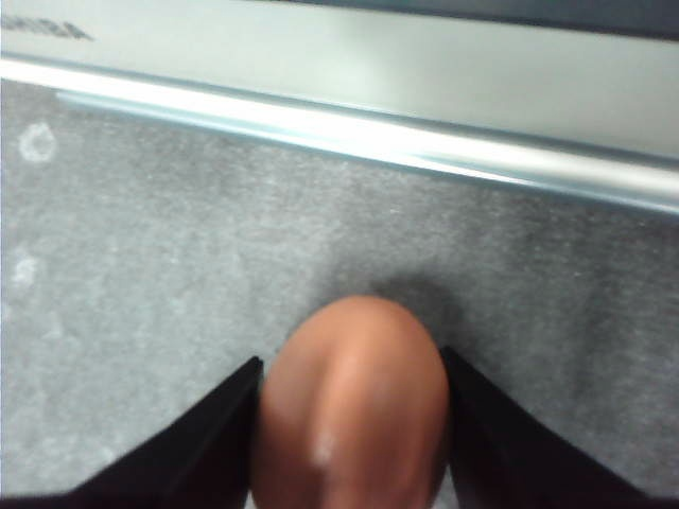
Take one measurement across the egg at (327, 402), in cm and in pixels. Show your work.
Physical size ~ 3.6 cm
Edges: (259, 402), (448, 402)
Apparent size = 448 - 259 = 189 px
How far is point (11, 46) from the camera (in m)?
0.13
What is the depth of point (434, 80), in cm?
9.2
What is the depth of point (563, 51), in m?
0.07
